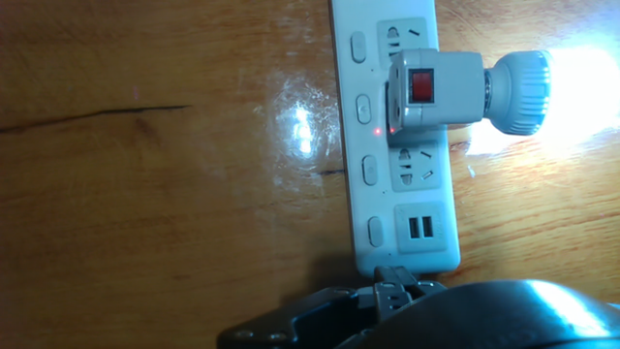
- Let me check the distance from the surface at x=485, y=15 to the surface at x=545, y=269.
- 19.3 cm
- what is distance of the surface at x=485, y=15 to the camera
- 33.1 cm
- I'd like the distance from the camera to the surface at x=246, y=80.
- 33.2 cm
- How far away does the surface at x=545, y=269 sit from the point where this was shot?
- 32.5 cm
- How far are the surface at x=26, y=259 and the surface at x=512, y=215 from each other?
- 36.5 cm
